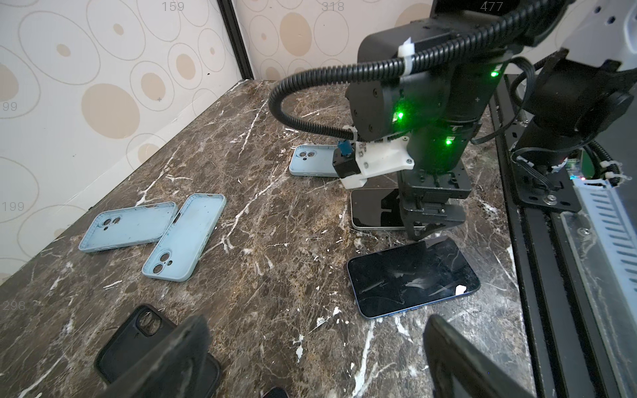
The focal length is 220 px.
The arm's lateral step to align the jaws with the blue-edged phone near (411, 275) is 12.0 centimeters to the right.
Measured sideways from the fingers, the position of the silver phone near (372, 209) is 9.2 centimeters to the right.
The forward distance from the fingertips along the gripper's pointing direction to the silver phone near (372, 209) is 23.8 centimeters.
